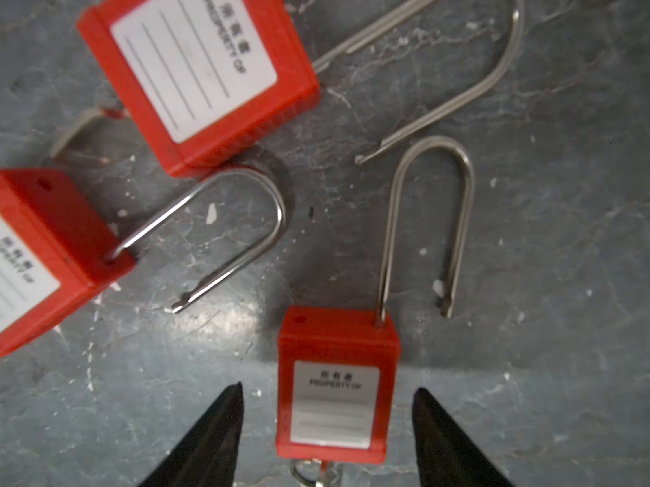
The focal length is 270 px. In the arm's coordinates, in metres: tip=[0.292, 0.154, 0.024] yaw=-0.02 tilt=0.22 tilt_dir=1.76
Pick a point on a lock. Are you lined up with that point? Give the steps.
Lock: pixel (340, 347)
Where the gripper would land: (323, 400)
Offset right in the picture ≈ 0.006 m
Offset up in the picture ≈ 0.021 m
Picture right, in the arm's axes = (cos(yaw), sin(yaw)) = (cos(-0.02), sin(-0.02)) = (1.000, -0.020)
Picture up, in the arm's axes = (-sin(yaw), cos(yaw)) = (0.020, 1.000)
Move = offset right × picture right + offset up × picture up = 0.006 × (1.000, -0.020) + 0.021 × (0.020, 1.000) = (0.006, 0.021) m
Goal = tip + move = (0.292, 0.154) + (0.006, 0.021) = (0.298, 0.175) m
Distance to move = √(0.006² + 0.021²) = 0.022 m
Lined up (within 0.02 m)? 0.022 ≥ 0.02, so no
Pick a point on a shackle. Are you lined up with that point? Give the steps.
Shackle: pixel (432, 143)
Where the gripper would land: (323, 400)
Offset right in the picture ≈ 0.034 m
Offset up in the picture ≈ 0.080 m
Picture right, in the arm's axes = (cos(yaw), sin(yaw)) = (cos(-0.02), sin(-0.02)) = (1.000, -0.020)
Picture up, in the arm's axes = (-sin(yaw), cos(yaw)) = (0.020, 1.000)
Move = offset right × picture right + offset up × picture up = 0.034 × (1.000, -0.020) + 0.080 × (0.020, 1.000) = (0.036, 0.079) m
Goal = tip + move = (0.292, 0.154) + (0.036, 0.079) = (0.328, 0.233) m
Distance to move = √(0.036² + 0.079²) = 0.087 m
Lined up (within 0.02 m)? 0.087 ≥ 0.02, so no
